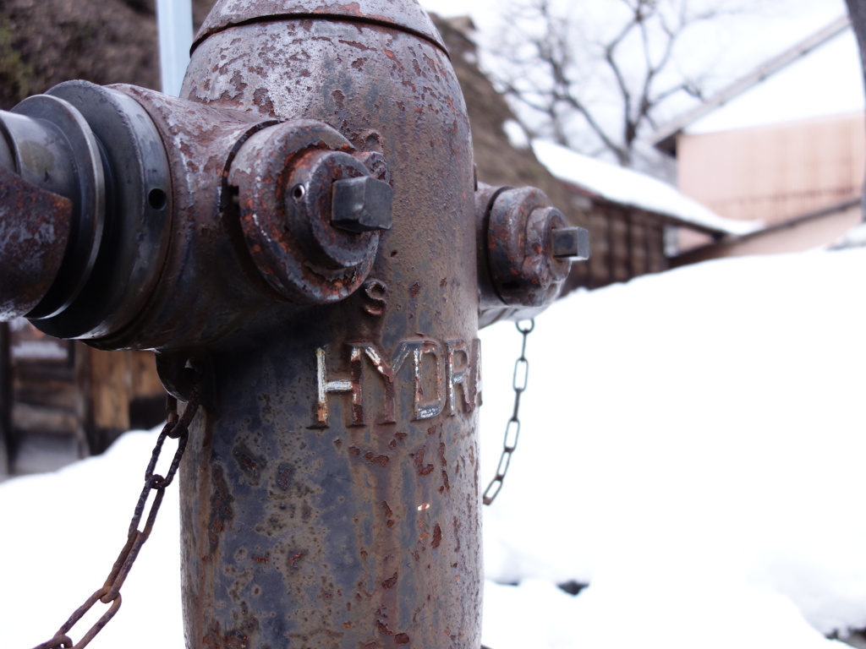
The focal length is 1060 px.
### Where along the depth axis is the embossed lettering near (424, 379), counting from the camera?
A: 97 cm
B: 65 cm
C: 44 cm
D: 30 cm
B

